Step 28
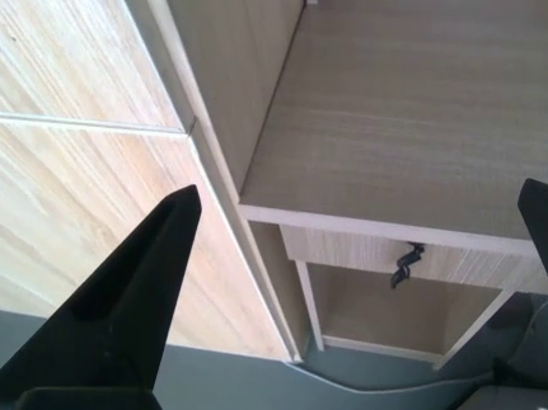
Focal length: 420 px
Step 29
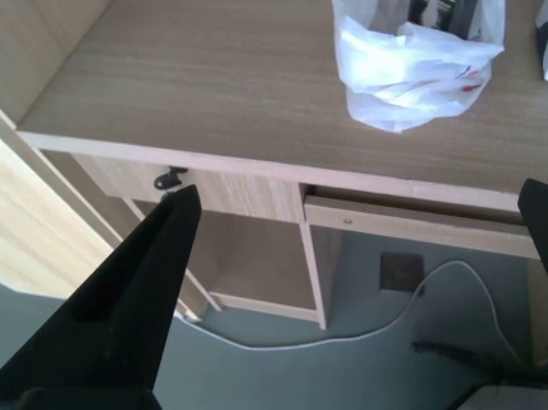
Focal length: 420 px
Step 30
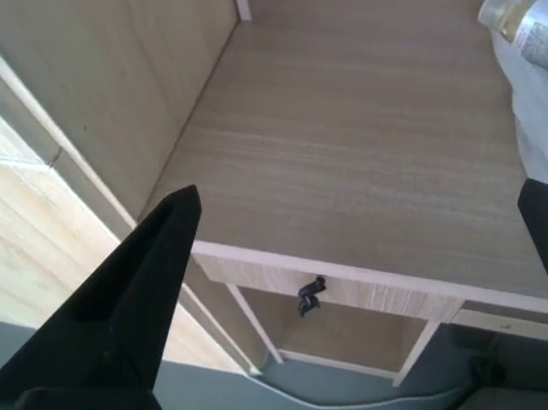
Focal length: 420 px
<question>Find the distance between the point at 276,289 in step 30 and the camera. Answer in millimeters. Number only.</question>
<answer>450</answer>
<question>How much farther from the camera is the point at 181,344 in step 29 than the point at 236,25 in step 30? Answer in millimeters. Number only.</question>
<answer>452</answer>
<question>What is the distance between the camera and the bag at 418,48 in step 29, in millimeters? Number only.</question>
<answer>339</answer>
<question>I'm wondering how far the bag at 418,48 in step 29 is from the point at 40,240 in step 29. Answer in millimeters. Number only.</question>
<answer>603</answer>
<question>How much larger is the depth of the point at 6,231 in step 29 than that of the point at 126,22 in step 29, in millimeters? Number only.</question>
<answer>120</answer>
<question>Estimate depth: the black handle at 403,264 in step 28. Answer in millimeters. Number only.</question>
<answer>373</answer>
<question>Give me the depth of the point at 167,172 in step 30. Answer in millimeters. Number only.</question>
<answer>404</answer>
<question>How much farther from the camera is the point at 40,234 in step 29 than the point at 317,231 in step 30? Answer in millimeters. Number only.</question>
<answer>299</answer>
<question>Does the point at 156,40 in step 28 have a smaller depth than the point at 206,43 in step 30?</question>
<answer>Yep.</answer>
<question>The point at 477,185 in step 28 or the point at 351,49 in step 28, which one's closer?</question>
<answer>point at 477,185 in step 28</answer>
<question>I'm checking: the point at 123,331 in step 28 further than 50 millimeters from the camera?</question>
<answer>Yep.</answer>
